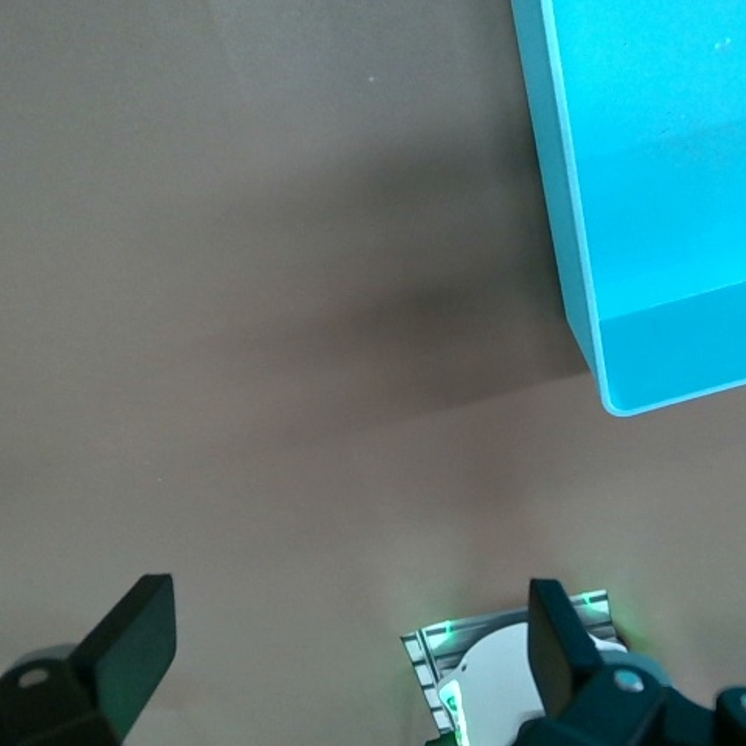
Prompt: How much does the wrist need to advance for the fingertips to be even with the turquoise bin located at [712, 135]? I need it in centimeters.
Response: About 21.9cm

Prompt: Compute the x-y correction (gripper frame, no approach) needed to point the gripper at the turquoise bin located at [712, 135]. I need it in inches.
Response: Right by 8.1in, up by 7.1in

